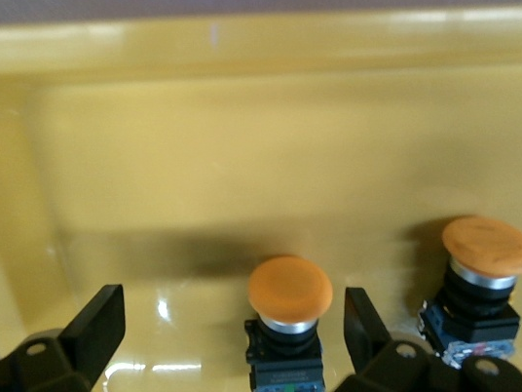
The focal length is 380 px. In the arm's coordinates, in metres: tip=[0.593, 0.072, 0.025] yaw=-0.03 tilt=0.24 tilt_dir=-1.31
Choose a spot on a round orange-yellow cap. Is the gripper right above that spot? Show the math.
Round orange-yellow cap: pixel (288, 291)
Where the gripper would land: (237, 261)
Error right in the picture ≈ 0.023 m
Error up in the picture ≈ -0.002 m
Picture right, in the arm's axes = (cos(yaw), sin(yaw)) = (cos(-0.03), sin(-0.03)) = (1.000, -0.030)
Picture up, in the arm's axes = (-sin(yaw), cos(yaw)) = (0.030, 1.000)
Move = error right · picture right + error up · picture up = 0.023 · (1.000, -0.030) + (-0.002) · (0.030, 1.000) = (0.023, -0.003) m
Target = tip + move = (0.593, 0.072) + (0.023, -0.003) = (0.616, 0.069) m
Length of the move = √(0.023² + (-0.003)²) = 0.023 m
Lined up (within 0.02 m)? 0.023 ≥ 0.02, so no
